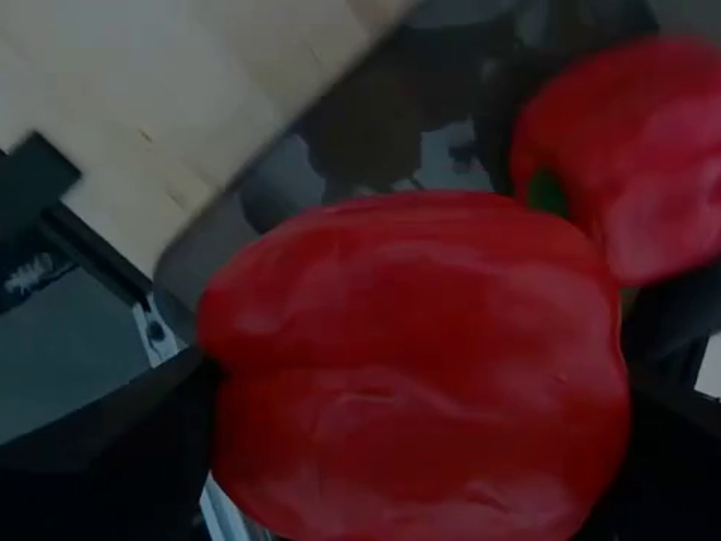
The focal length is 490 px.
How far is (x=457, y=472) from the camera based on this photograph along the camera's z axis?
0.080 m

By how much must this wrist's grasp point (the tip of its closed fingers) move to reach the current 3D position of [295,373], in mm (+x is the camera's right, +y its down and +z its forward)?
(-19, -1, -25)

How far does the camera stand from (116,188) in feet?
0.682

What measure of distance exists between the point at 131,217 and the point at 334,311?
16.7 cm

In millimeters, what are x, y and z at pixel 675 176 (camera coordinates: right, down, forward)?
(90, -27, 142)

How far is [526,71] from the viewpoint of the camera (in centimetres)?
19.2

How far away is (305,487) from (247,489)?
0.037 feet

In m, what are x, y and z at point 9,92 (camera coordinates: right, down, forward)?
(-0.137, -0.069, 0.185)

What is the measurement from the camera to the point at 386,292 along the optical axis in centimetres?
8.2

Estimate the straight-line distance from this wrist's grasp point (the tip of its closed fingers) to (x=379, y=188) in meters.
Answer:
0.119

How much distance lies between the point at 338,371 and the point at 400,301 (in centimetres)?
1.6

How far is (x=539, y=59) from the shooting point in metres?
0.190

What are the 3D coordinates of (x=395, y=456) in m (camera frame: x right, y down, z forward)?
(0.006, 0.031, 0.081)

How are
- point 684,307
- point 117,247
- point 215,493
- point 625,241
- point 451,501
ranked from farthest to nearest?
point 117,247
point 215,493
point 684,307
point 625,241
point 451,501

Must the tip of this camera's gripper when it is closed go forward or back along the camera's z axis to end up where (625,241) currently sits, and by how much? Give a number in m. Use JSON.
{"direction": "forward", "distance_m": 0.037}

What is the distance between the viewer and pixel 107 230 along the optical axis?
0.218m

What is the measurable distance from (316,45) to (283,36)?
0.013 metres

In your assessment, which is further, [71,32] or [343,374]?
[71,32]

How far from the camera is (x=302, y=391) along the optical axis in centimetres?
8.3

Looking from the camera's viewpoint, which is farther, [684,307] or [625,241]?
[684,307]

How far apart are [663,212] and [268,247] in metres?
0.119

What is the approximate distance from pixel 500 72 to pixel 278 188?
0.102m

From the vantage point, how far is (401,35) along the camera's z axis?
18.3 cm

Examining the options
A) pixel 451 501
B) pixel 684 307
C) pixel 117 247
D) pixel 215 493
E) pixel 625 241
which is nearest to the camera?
pixel 451 501

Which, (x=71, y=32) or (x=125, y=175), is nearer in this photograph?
(x=71, y=32)

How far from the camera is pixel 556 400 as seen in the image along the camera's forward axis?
78mm

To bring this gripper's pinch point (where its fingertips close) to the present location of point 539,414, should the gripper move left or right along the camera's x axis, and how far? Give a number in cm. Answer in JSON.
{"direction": "right", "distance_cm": 2.1}
